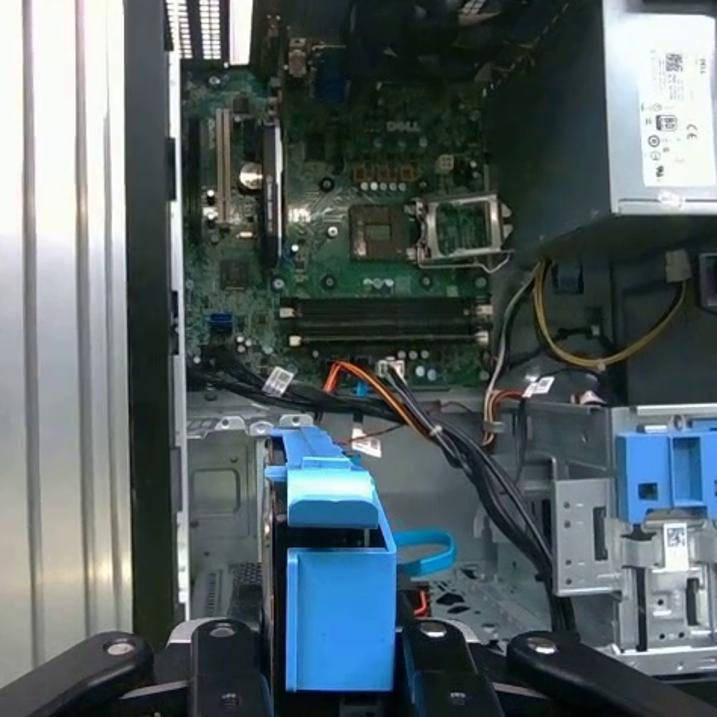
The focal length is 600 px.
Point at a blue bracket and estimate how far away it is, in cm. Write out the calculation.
Pixel: (699, 468)
Opposite edges: (689, 428), (692, 509)
Span in the image = √((692 − 689)² + (509 − 428)²) = 81 px
Physical span ≈ 4.2 cm
Distance = focal length × physical span / span in the image = 600 × 4.2 / 81 = 31.1 cm
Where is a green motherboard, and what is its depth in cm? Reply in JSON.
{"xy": [344, 292], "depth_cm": 45.4}
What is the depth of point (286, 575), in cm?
10.9
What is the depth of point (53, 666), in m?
0.10
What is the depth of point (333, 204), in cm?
45.6
